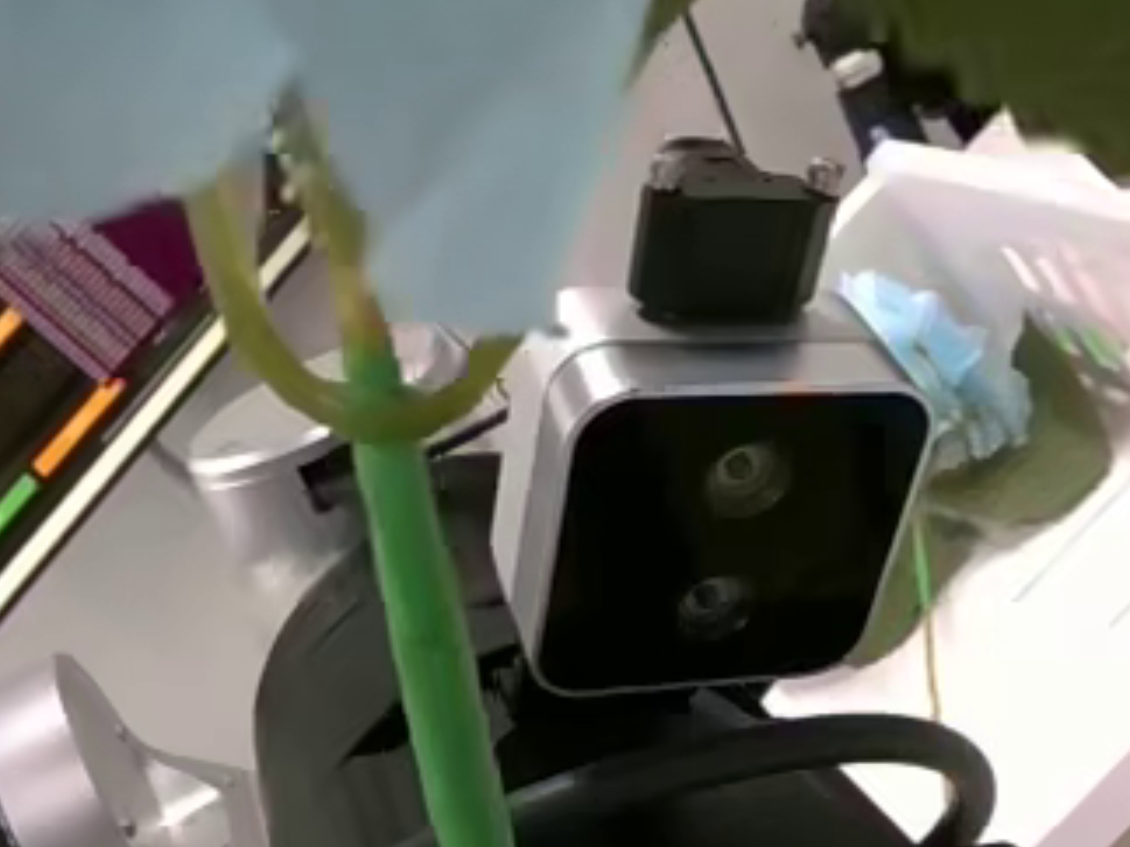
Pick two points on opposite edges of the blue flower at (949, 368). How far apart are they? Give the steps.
Physical size ≈ 8.9 cm
Endpoints: (905, 284), (996, 457)
Size in the image = √((996 − 905)² + (457 − 284)²) = 195 px
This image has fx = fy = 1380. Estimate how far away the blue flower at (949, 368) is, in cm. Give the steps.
Distance = focal length × physical size ÷ size in the image = 1380 × 8.9 ÷ 195 = 63.0 cm
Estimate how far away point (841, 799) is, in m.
0.177
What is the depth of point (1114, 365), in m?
0.562
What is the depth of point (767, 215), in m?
0.148
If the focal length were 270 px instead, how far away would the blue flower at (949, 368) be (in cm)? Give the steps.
Distance = focal length × physical size ÷ size in the image = 270 × 8.9 ÷ 195 = 12.3 cm
